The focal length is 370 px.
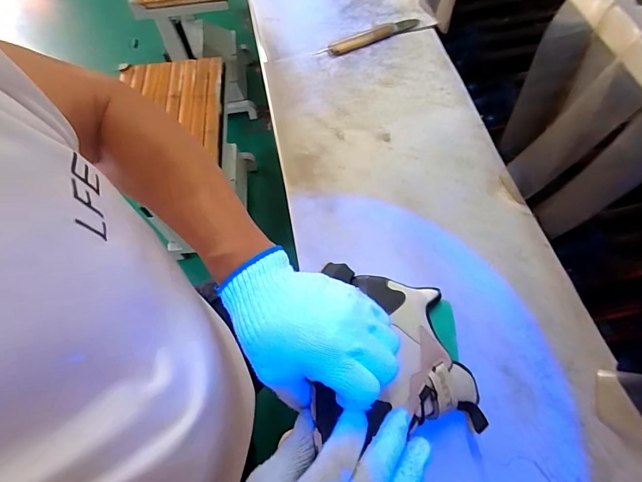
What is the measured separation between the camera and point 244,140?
4.754ft

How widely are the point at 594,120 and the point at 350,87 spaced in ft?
1.112

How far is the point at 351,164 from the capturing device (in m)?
0.515

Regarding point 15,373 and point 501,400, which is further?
point 501,400

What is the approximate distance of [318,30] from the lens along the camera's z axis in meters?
0.654

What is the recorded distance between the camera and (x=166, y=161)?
1.059 ft

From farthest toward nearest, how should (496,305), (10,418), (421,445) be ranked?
(496,305), (421,445), (10,418)

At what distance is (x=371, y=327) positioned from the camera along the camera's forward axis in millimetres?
292

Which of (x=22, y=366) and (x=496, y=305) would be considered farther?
(x=496, y=305)

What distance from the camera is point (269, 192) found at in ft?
4.843

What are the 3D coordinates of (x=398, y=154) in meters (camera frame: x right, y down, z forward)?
(0.109, -0.122, 0.523)

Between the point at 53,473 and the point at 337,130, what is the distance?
0.485 m

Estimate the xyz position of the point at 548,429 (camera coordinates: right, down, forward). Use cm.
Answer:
(22.2, 18.4, 36.1)

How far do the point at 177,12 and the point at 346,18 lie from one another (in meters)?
0.750

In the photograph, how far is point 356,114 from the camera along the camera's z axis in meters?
0.561

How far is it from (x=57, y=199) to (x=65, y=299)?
0.195 ft

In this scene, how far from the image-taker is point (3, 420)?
158 millimetres

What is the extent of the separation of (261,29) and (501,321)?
0.613 metres

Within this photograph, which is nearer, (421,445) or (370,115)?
(421,445)

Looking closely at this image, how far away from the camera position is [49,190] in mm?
207

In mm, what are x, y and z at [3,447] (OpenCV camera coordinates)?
(-135, 88, 158)

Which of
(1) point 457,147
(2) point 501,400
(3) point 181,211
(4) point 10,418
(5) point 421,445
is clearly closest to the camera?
(4) point 10,418

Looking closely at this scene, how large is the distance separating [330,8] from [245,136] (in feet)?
2.765
